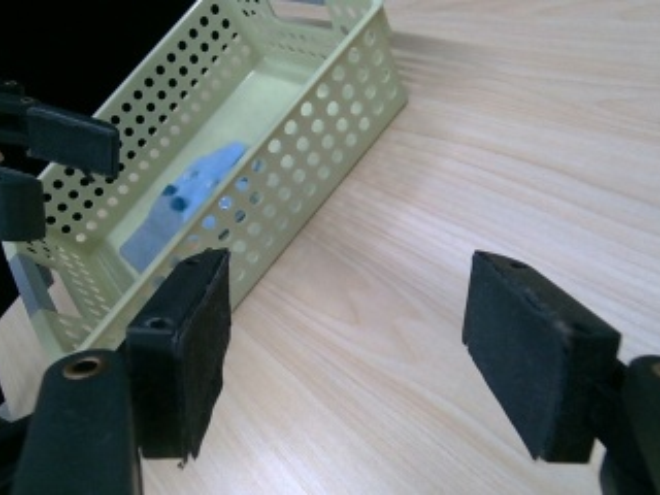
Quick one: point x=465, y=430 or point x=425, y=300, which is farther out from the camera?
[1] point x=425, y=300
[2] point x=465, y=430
1
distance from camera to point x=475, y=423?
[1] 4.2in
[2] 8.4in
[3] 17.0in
2
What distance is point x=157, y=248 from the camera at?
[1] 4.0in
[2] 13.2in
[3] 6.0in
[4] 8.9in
2
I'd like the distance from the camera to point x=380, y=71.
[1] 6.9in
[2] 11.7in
2
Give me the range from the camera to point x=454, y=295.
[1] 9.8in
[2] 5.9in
1
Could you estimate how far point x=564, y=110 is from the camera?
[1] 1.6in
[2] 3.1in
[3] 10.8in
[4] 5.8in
3
